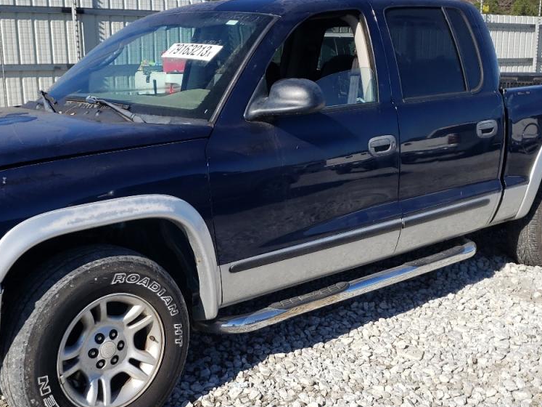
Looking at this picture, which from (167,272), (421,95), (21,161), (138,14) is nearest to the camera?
(21,161)

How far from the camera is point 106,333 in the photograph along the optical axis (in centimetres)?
318

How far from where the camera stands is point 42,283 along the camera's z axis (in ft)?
9.68

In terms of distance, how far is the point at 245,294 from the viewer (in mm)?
3698

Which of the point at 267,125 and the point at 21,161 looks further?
the point at 267,125

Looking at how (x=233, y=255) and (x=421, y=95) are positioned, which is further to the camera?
(x=421, y=95)

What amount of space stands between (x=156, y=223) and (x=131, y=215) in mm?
340

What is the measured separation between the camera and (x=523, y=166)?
5201mm

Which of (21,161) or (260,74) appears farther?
(260,74)

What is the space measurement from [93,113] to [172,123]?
0.49 meters

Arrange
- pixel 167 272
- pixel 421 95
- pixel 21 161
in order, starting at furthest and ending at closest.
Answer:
pixel 421 95
pixel 167 272
pixel 21 161

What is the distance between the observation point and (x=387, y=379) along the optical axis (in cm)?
397

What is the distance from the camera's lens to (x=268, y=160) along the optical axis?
3.59 m

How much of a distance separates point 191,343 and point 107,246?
1323 millimetres

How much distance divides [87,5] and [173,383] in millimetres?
10389

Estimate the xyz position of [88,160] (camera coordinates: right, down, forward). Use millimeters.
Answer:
(-781, -185, 3085)

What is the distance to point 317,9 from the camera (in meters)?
4.10

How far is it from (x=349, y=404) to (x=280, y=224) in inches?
38.1

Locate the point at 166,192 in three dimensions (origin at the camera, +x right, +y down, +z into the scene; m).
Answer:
(-0.47, -0.05, 3.25)

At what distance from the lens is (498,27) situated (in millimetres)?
17900

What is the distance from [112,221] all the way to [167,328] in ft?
1.96

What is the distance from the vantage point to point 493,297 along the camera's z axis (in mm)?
5249

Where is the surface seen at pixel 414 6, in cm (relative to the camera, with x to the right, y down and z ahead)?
(88, -121, 468)
